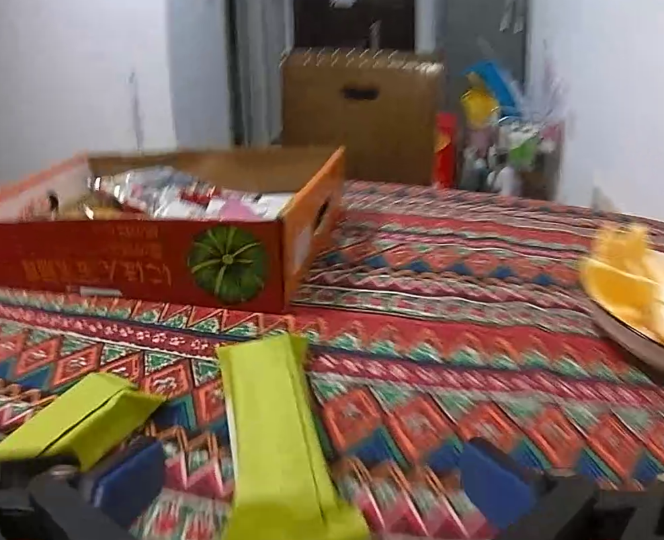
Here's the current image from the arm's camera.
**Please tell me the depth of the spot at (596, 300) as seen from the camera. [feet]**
approximately 1ft

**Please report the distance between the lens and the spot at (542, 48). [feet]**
approximately 7ft

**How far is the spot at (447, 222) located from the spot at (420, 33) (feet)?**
approximately 14ft

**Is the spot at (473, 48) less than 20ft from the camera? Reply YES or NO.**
YES

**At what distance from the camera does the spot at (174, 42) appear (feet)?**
approximately 9ft

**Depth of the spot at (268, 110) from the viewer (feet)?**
approximately 14ft

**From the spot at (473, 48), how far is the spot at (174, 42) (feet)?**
approximately 6ft

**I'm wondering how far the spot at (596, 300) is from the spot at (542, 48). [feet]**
approximately 8ft

